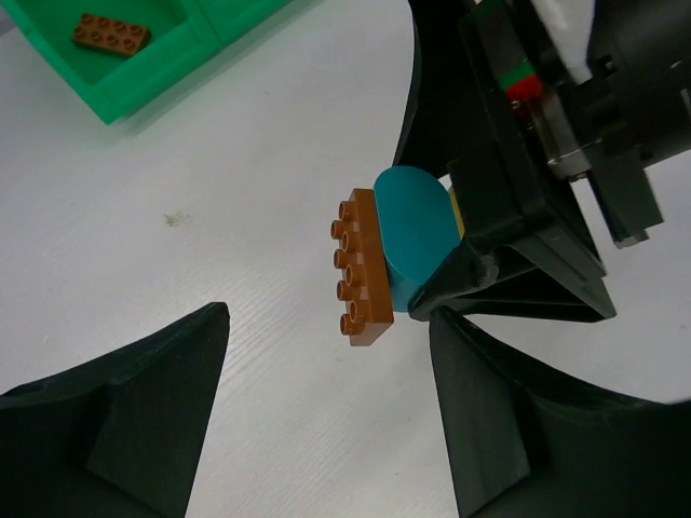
The actual length of the brown lego @ x=363, y=288 is close to seven centimetres.
The teal rounded lego @ x=418, y=226 and the brown lego @ x=363, y=288 are four centimetres apart.
From the viewpoint of this photo, the teal rounded lego @ x=418, y=226 is nineteen centimetres away.
